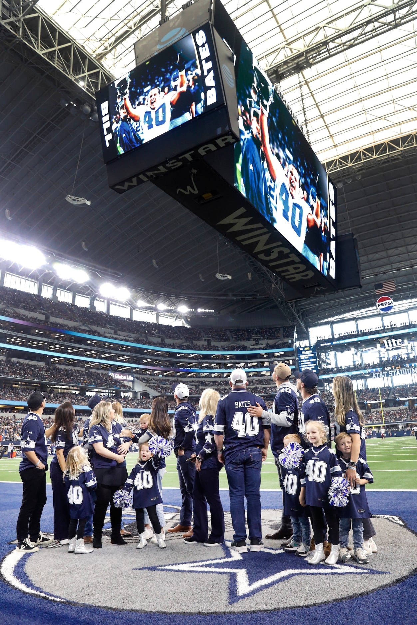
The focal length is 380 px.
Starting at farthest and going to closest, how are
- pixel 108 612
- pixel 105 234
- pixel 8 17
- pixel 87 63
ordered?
pixel 105 234, pixel 87 63, pixel 8 17, pixel 108 612

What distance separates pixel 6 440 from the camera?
32.7m

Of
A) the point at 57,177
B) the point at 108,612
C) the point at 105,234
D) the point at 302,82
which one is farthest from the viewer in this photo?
the point at 105,234

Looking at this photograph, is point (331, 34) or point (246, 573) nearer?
point (246, 573)

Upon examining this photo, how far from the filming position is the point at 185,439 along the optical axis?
6.05 meters

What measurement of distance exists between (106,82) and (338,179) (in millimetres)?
19277

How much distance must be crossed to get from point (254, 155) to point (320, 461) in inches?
204

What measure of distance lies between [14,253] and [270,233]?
134 ft

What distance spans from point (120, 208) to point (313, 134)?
17.2 metres

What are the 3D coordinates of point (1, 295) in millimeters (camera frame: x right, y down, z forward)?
(-24489, -2033, 45469)

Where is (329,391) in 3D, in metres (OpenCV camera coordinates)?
(20.24, 13.24, 63.97)

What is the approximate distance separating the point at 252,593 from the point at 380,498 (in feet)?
17.9

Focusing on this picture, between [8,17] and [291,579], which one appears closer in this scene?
[291,579]

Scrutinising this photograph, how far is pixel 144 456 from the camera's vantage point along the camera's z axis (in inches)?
207

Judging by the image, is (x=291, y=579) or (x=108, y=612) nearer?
(x=108, y=612)

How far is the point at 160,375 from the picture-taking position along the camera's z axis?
210ft

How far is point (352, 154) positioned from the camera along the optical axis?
30.4 metres

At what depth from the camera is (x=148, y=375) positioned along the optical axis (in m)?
62.8

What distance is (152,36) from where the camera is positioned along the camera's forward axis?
6.85m

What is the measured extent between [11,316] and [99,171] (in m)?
23.0

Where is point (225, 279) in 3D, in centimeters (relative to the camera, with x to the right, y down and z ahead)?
(200, -394, 4559)

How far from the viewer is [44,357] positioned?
5212 cm

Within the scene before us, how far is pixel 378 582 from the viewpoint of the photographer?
3.30 m
